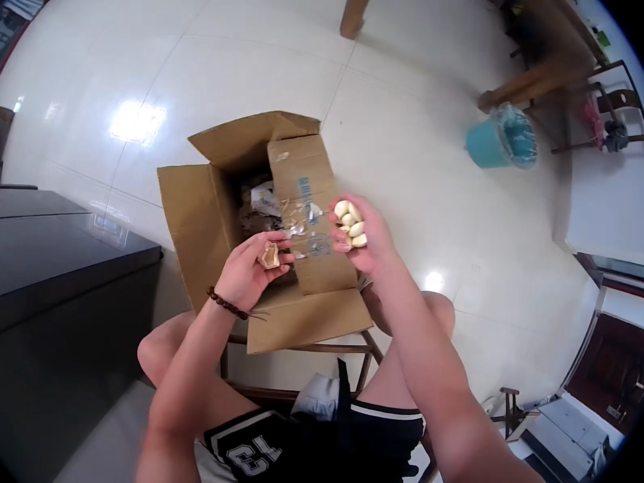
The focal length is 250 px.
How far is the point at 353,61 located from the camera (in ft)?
2.622

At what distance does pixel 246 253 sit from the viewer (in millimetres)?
350

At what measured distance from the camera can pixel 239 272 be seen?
1.111 feet

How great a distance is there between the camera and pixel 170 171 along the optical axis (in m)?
0.430

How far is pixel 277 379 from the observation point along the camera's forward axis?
3.047 feet

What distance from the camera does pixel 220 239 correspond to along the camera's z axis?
531mm

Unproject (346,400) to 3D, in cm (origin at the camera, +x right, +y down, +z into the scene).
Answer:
(6.1, 35.2, 46.5)

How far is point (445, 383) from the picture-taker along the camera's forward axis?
27.0 centimetres

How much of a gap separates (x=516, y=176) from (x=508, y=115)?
243mm

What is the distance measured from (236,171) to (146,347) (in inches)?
18.37

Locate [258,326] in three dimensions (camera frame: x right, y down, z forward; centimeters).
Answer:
(-13.5, 18.5, 50.0)

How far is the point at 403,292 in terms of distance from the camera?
13.43 inches

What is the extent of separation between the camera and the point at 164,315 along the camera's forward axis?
0.870 meters

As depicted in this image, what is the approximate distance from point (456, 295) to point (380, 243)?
34.33 inches

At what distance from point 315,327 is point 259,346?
122 millimetres

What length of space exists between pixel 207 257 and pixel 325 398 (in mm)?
406

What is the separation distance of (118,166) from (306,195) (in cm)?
89.5

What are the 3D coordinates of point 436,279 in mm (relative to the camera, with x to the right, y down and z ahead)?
(502, 166, 989)
